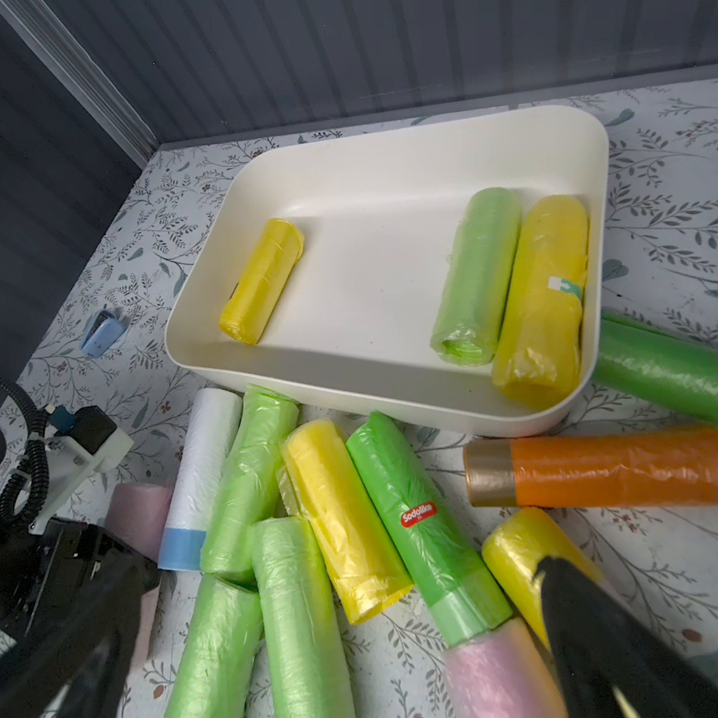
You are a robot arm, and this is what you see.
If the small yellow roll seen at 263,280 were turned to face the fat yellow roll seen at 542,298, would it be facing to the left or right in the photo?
right

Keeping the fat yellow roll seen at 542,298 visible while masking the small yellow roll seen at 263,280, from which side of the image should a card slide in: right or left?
left

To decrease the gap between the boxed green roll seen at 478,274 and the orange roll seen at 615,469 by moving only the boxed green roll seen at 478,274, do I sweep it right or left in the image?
right

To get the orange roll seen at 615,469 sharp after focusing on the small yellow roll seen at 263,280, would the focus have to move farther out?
no

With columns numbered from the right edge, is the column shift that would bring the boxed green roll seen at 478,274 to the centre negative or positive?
positive

